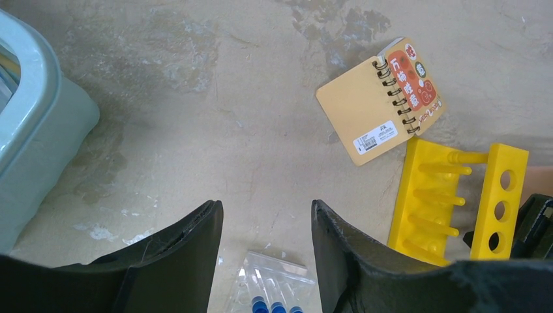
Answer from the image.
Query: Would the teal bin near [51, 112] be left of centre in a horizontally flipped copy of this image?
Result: no
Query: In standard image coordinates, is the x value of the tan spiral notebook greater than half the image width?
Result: yes
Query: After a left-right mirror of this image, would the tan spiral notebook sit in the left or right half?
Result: left
